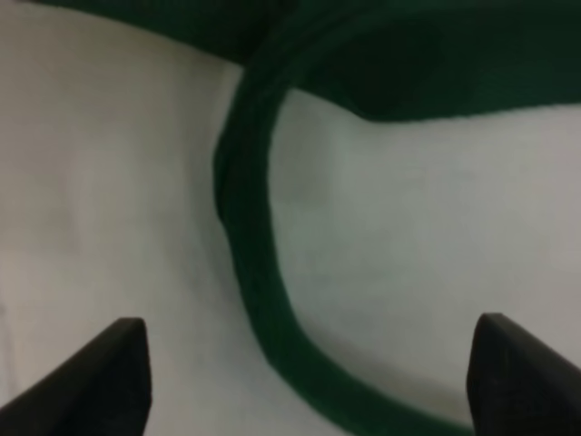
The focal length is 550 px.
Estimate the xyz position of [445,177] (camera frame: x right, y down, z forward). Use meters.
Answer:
(0.043, -0.013, 0.159)

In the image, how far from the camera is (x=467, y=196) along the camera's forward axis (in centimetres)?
16.1

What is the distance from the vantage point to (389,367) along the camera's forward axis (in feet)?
0.573

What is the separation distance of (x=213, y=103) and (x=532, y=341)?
10.0cm

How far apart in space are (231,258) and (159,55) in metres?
0.061

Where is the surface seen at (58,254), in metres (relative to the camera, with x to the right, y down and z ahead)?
(-0.073, 0.010, 0.171)

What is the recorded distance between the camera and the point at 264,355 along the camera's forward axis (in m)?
0.173

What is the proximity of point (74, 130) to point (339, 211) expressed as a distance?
0.263 ft

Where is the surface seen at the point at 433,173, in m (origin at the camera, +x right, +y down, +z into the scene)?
(0.040, -0.014, 0.158)

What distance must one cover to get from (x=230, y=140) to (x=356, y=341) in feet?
0.239

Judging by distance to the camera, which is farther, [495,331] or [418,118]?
[418,118]

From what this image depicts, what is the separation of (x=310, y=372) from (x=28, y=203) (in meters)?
0.100

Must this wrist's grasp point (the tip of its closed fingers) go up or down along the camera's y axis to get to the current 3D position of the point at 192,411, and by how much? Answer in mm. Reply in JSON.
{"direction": "down", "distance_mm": 30}

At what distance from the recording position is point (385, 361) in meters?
0.174

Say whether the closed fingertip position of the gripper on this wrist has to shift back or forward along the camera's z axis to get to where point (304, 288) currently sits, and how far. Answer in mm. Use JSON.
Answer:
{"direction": "forward", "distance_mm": 42}

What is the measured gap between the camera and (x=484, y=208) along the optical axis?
16.2 cm

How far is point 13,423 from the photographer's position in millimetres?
81

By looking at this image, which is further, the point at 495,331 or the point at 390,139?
the point at 390,139

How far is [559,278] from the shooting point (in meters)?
0.169

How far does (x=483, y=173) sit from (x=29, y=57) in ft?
0.434

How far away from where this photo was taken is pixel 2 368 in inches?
7.12

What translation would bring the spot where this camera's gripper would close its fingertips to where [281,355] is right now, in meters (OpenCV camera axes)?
(-0.008, 0.011, 0.047)

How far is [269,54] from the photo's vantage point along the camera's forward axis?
14.5cm

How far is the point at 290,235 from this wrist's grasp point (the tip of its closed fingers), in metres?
0.046
